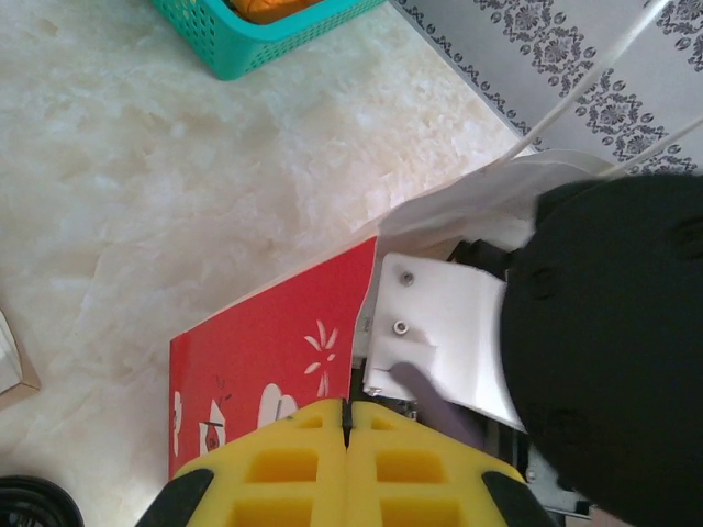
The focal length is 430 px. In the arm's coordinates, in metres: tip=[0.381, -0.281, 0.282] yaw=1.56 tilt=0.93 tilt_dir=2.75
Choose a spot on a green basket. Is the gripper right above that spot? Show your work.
Green basket: pixel (235, 46)
Spot straight below the gripper: (184, 434)
Offset right in the picture ≈ -0.011 m, after correcting for the viewing angle (in raw pixels, the point is right of the landing spot)
Offset up in the picture ≈ 0.297 m
Picture right, in the arm's axes = (cos(yaw), sin(yaw)) = (cos(1.56), sin(1.56)) = (0.011, 1.000)
Picture up, in the arm's axes = (-sin(yaw), cos(yaw)) = (-1.000, 0.011)
Move = offset right * picture right + offset up * picture up = -0.011 * (0.011, 1.000) + 0.297 * (-1.000, 0.011) = (-0.297, -0.008) m
Goal = tip + move = (0.381, -0.281) + (-0.297, -0.008) = (0.084, -0.289) m
Length of the move = sqrt((-0.297)^2 + (-0.008)^2) = 0.297 m
Lined up (within 0.02 m)? 0.297 >= 0.02, so no
